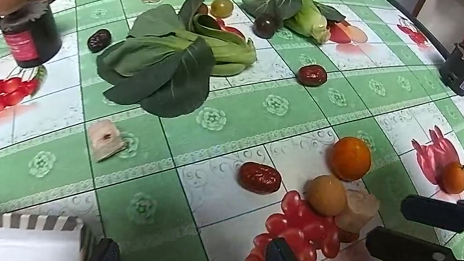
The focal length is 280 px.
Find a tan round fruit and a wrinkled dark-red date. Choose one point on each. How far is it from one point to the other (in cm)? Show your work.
Tan round fruit: pixel (324, 192), depth ≈ 16.8 cm
Wrinkled dark-red date: pixel (257, 177), depth ≈ 18.1 cm
Difference across the image ≈ 4.4 cm
Depth difference = 18.1 - 16.8 = 1.3 cm
Straight-line distance = √(difference across the image² + depth difference²) = √(4.4² + 1.3²) = 4.6 cm
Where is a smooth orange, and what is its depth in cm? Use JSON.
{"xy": [349, 156], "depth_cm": 17.8}
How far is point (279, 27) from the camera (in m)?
0.266
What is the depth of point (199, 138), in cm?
21.0
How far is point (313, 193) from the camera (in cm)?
17.5
